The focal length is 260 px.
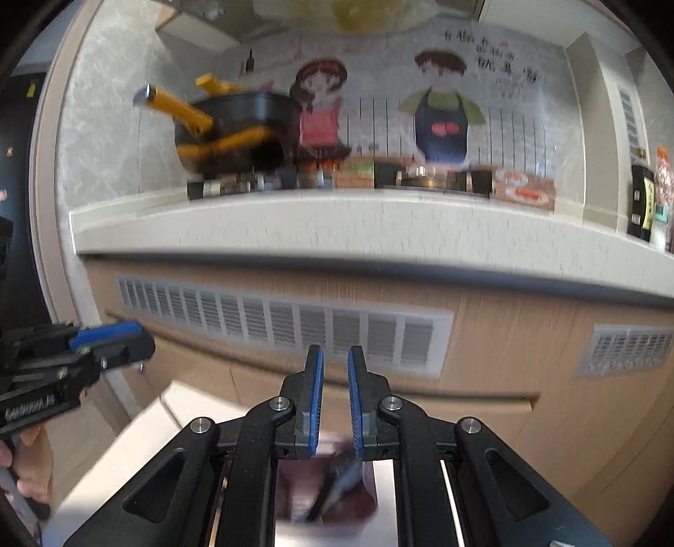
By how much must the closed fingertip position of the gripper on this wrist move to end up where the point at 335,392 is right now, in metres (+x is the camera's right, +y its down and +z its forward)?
(-0.001, 0.103, 0.188)

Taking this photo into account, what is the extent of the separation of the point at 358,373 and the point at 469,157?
0.774 m

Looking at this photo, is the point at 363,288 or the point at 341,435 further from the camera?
the point at 341,435

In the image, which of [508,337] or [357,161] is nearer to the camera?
[508,337]

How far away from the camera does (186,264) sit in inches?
12.14

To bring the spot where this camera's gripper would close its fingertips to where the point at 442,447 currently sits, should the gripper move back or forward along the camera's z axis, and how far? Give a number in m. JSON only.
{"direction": "back", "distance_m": 0.064}

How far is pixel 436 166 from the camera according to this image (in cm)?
66.9

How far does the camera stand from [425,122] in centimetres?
62.6

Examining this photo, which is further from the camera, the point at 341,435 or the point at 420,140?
the point at 420,140

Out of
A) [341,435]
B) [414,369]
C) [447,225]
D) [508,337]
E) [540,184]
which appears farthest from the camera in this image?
[540,184]

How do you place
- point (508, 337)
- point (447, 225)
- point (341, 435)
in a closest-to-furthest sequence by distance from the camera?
1. point (447, 225)
2. point (508, 337)
3. point (341, 435)

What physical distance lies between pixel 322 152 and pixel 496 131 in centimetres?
55.8

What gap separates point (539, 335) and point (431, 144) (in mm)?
645

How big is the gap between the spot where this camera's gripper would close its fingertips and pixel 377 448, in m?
0.065

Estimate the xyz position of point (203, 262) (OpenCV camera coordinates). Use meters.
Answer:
(-0.168, -0.029, 0.298)

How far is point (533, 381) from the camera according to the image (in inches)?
9.02

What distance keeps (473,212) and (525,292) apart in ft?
0.343

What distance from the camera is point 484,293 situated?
218 mm

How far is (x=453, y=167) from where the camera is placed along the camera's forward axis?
0.653 metres

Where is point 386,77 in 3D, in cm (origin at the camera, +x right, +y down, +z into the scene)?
(15.8, -64.3, 59.6)

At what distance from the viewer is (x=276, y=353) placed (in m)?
0.313

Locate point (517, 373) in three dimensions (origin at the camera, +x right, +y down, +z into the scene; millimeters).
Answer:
(211, 102, 232)

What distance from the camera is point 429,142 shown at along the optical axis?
0.647 m

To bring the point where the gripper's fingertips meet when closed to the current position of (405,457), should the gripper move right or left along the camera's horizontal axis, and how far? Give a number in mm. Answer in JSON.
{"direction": "right", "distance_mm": 18}

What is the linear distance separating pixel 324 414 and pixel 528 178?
32.77 inches

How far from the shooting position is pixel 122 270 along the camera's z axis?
37.0 cm

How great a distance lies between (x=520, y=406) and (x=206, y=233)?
1.446 ft
